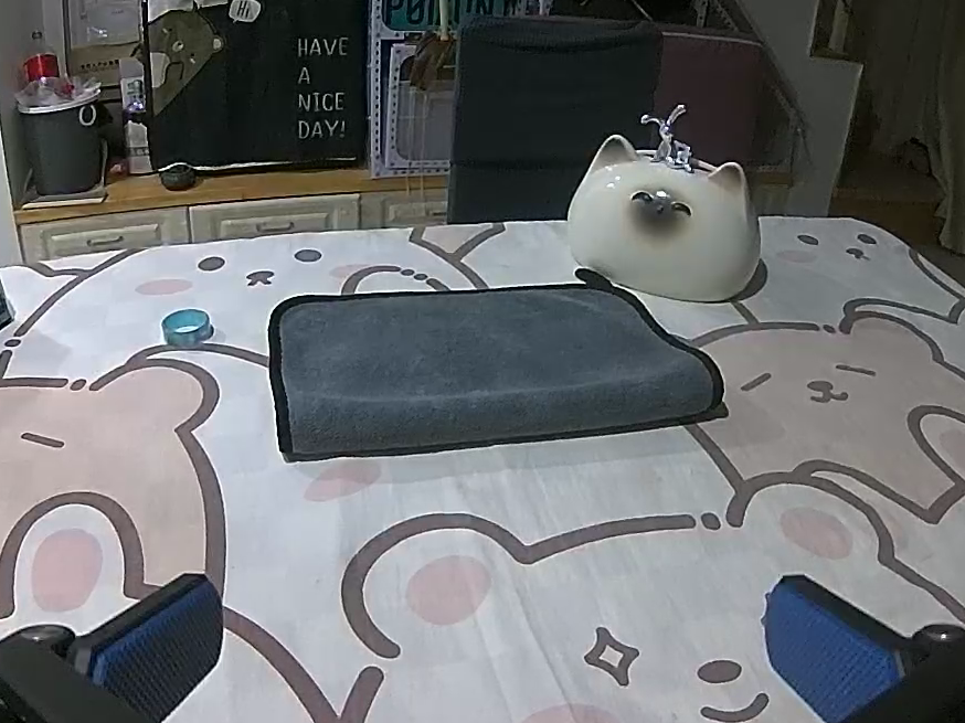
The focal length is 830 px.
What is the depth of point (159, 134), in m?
2.097
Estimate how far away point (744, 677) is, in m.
0.389
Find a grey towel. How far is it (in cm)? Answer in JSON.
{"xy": [370, 374], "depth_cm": 55.9}
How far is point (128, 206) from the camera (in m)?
2.083
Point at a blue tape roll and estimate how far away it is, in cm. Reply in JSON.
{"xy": [186, 329], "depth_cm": 60.6}
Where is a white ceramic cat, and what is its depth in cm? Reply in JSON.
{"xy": [664, 225], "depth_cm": 68.3}
